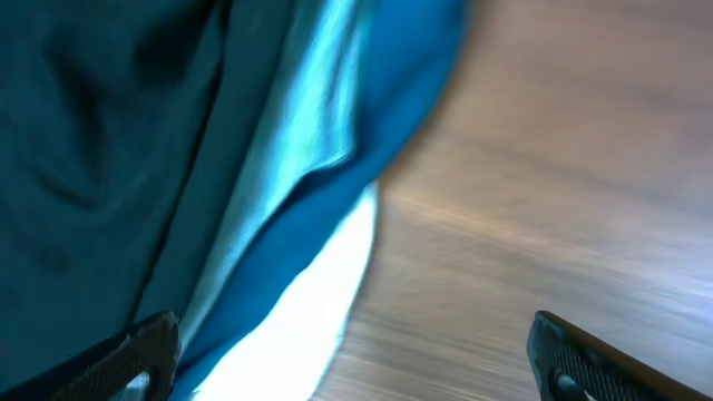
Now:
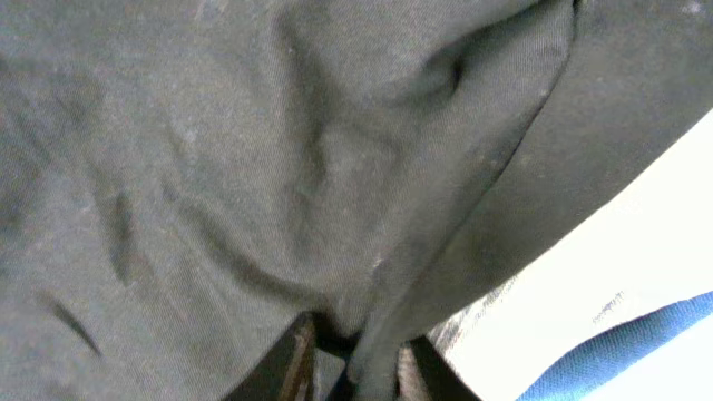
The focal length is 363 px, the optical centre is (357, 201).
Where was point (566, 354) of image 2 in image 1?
[270, 213]
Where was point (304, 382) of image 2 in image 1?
on the gripper
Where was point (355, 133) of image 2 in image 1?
[119, 104]
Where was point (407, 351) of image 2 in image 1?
on the gripper
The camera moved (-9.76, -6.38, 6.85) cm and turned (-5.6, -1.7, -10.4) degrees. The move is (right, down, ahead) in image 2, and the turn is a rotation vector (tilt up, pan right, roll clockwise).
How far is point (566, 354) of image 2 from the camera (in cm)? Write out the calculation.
Match in image 1: (270, 213)
Lens distortion: small
With the camera's turn undone = (270, 213) rotated by (5.6, 1.7, 10.4) degrees = (283, 163)
Shift in x = 283 - 566 = -283 px
Pixels from centre = 283 - 357 = -74 px
Depth = (focal length * move right - pixels from centre * move ahead) / shift = (363 * (-9.76) - (-74) * 6.85) / (-283) = (-3542.88 - (-506.9)) / (-283) = -3035.98 / (-283) = 10.7 cm
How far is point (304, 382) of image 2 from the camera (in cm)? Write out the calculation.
Match in image 1: it moves with the camera, so can't triangulate
Depth ≈ 7.9 cm
